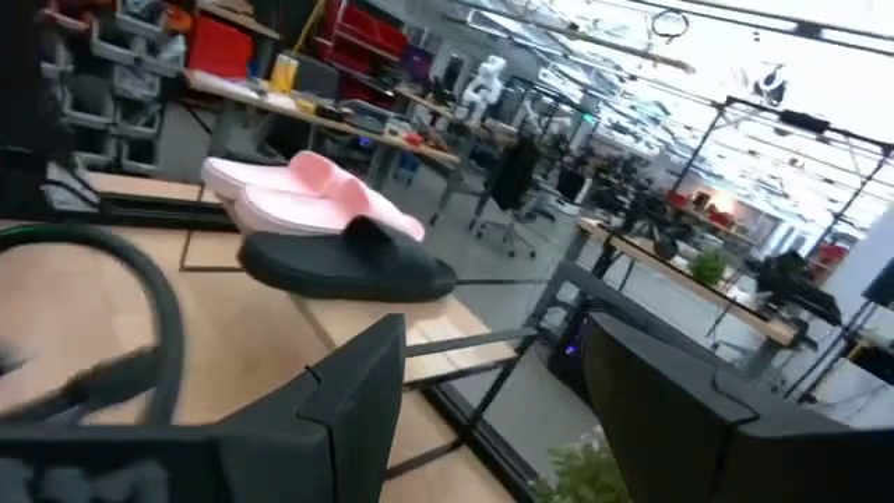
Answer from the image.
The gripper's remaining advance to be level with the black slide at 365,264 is 325 millimeters.
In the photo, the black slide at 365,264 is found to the left of the gripper.
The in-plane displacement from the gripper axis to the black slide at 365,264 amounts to 96 millimeters to the left and 114 millimeters down.
